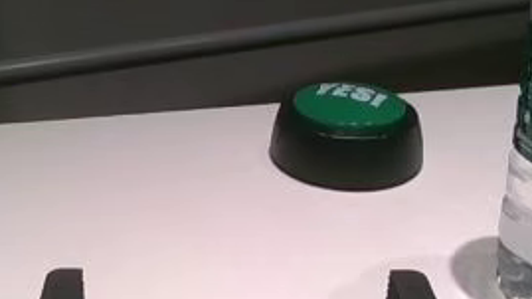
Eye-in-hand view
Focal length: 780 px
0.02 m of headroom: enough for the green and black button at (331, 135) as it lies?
No.
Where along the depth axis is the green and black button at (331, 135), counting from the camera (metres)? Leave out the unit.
0.404
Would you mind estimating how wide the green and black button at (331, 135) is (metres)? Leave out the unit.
0.079
